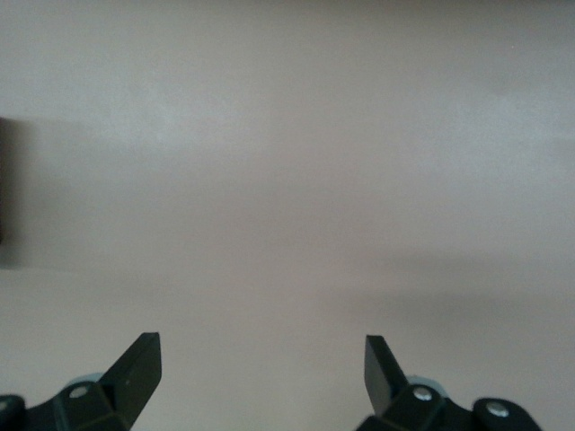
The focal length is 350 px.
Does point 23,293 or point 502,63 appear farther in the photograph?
point 23,293

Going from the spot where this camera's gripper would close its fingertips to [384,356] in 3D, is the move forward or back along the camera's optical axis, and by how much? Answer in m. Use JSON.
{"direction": "back", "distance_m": 0.037}

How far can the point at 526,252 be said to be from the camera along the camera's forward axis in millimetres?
572

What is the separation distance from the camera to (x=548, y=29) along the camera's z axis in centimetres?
52.6

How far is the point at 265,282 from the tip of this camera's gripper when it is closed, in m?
0.430

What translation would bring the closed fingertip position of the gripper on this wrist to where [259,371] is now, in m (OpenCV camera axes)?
(-0.043, 0.213, 0.448)

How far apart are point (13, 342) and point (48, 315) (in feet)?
0.278

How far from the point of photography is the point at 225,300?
59.6 cm

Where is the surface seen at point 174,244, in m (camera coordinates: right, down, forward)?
(-0.194, 0.047, 0.585)

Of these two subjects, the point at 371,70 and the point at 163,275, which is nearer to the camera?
the point at 371,70

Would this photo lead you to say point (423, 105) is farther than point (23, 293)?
No

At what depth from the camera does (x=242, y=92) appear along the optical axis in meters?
0.549

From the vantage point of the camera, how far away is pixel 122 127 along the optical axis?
22.10 inches

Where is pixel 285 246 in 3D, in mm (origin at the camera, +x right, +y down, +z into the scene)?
(-8, 49, 581)

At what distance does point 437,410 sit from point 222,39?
22.50 inches

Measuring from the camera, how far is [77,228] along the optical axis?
1.920 feet

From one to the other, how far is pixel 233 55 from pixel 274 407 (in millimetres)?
604

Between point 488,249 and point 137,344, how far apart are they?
1.920 ft

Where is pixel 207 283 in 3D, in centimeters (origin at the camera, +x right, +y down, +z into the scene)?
(-14.1, 11.3, 59.2)

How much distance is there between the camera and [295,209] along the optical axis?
572 millimetres

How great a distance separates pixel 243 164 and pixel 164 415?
0.477 m

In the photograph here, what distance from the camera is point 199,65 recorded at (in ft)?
1.789

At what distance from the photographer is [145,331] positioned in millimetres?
607

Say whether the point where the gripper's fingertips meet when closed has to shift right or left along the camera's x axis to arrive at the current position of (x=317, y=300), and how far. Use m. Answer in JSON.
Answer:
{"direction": "right", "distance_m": 0.058}

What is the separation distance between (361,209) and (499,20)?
0.355m
